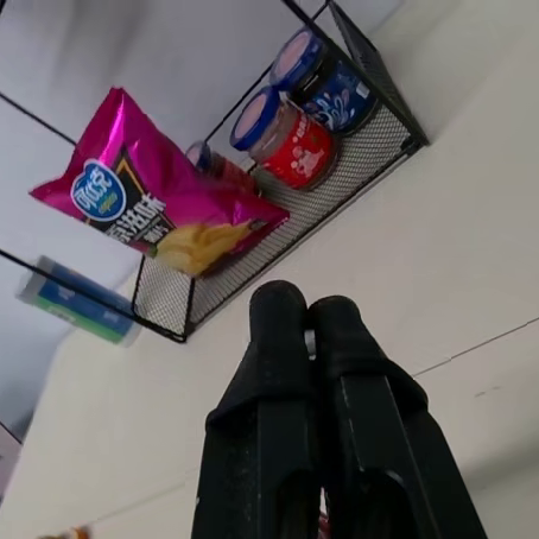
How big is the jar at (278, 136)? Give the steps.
Physical span ≈ 9.2 cm
Endpoints: (243, 109), (325, 173)
Apparent span = √((325 − 243)² + (173 − 109)²) = 104 px
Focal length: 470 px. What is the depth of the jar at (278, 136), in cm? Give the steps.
Depth = focal length × physical span / apparent span = 470 × 9.2 / 104 = 41.6 cm
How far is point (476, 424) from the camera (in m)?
0.209
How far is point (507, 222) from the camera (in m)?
0.246
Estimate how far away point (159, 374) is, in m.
0.507
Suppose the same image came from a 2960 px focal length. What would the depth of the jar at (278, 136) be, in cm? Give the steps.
Depth = focal length × physical span / apparent span = 2960 × 9.2 / 104 = 261.8 cm
